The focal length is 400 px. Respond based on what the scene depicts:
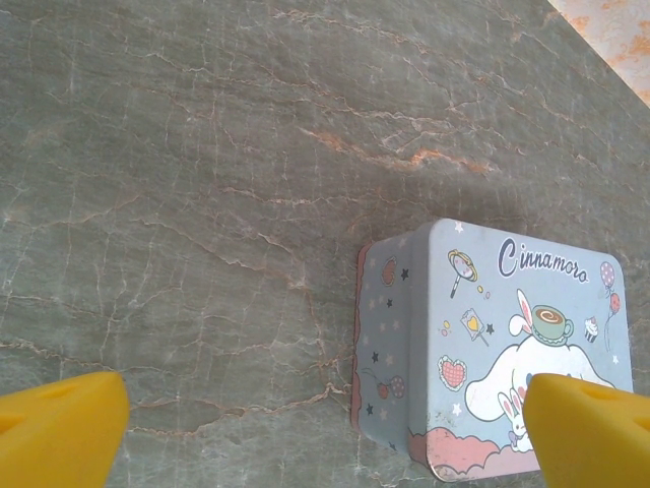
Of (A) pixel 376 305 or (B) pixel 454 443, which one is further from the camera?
(A) pixel 376 305

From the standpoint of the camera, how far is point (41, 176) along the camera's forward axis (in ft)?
0.642

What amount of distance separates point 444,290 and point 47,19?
250mm

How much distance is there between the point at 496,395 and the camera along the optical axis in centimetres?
20.6

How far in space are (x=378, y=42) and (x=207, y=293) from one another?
9.12 inches

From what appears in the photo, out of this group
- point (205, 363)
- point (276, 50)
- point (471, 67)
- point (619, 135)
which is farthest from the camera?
point (619, 135)

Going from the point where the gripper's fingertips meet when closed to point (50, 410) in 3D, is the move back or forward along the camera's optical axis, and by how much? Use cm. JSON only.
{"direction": "back", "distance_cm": 2.2}

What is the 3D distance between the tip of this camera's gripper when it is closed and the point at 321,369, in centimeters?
15.8

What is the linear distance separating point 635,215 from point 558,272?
29.0 cm

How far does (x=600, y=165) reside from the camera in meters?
0.427

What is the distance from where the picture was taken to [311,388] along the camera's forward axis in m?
0.241

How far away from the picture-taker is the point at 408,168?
0.303 metres

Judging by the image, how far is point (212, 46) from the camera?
24.8 cm

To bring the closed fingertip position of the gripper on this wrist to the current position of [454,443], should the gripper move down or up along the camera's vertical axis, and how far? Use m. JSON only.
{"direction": "down", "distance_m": 0.060}

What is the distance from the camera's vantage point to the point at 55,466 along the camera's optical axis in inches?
2.80

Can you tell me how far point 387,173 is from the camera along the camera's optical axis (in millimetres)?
293

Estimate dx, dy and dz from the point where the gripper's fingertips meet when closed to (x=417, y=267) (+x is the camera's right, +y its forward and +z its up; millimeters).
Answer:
(50, 114, 23)

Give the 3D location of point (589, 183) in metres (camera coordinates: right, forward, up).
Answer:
(0.280, 0.411, 0.064)

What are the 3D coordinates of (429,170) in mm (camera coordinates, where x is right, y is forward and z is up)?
(85, 312, 58)

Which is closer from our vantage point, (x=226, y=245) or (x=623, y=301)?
(x=226, y=245)

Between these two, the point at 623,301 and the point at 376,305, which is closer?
the point at 376,305

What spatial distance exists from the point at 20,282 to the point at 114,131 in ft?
0.290

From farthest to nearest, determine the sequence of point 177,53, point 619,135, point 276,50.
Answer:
point 619,135
point 276,50
point 177,53

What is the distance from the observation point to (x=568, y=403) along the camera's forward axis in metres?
0.079

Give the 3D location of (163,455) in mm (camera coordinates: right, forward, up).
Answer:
(-79, 200, -107)

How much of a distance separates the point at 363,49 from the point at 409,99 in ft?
0.172

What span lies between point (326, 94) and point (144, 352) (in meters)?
0.202
